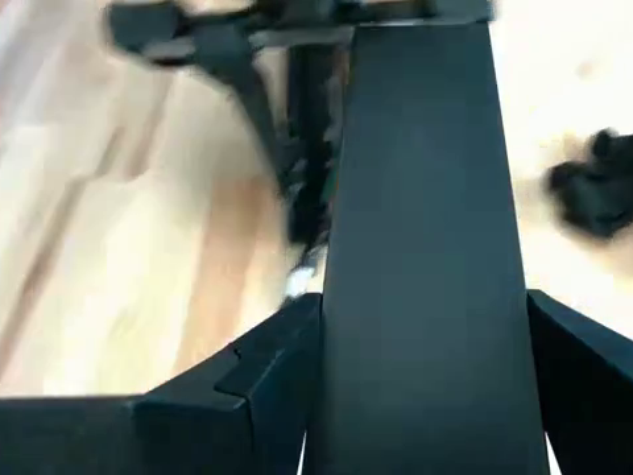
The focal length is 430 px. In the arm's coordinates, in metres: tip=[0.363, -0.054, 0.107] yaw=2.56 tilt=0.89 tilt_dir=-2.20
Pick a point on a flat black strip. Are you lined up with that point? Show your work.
Flat black strip: at (413, 185)
Going straight down, the gripper lands at: (422, 311)
Offset right in the image ≈ -0.004 m
Offset up in the image ≈ 0.026 m
Image right, in the arm's axes = (cos(yaw), sin(yaw)) = (cos(2.56), sin(2.56)) = (-0.836, 0.549)
Image up, in the arm's axes = (-sin(yaw), cos(yaw)) = (-0.549, -0.836)
Move = offset right × image right + offset up × image up = -0.004 × (-0.836, 0.549) + 0.026 × (-0.549, -0.836) = (-0.011, -0.024) m
Target = tip + move = (0.363, -0.054) + (-0.011, -0.024) = (0.352, -0.078) m
Distance to move = √((-0.011)² + (-0.024)²) = 0.026 m
Lined up (within 0.02 m)? 0.026 ≥ 0.02, so no
